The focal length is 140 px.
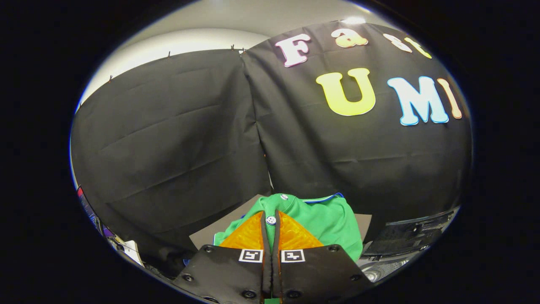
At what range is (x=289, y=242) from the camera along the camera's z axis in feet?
0.26

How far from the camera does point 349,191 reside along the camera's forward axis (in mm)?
745

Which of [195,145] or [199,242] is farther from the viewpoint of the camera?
[195,145]

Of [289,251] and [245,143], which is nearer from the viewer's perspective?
[289,251]

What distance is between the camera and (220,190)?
75.7cm

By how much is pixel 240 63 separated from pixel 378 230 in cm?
176.1

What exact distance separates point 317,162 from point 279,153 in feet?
0.85

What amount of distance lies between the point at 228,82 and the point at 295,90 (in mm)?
451

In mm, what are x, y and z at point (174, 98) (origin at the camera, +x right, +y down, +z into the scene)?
(-558, -382, 557)

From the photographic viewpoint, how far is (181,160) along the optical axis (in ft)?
2.01

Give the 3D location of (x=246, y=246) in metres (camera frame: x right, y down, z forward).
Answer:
(-0.019, 0.069, 0.074)

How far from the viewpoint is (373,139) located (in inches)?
23.13

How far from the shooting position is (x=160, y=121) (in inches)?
20.43

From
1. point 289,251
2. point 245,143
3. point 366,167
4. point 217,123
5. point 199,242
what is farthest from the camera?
point 245,143

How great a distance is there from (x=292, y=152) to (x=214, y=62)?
3.074 feet

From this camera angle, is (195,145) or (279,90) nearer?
(195,145)

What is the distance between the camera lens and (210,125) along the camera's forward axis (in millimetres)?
713

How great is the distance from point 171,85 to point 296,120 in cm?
81.8

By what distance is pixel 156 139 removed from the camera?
51.3 cm

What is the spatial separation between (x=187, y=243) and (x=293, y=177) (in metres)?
0.93

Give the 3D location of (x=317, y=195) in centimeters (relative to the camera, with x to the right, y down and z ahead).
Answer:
(29.8, 29.2, 87.9)

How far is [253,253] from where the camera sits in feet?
0.20

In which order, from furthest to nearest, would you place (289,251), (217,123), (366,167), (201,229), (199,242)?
(217,123)
(366,167)
(201,229)
(199,242)
(289,251)
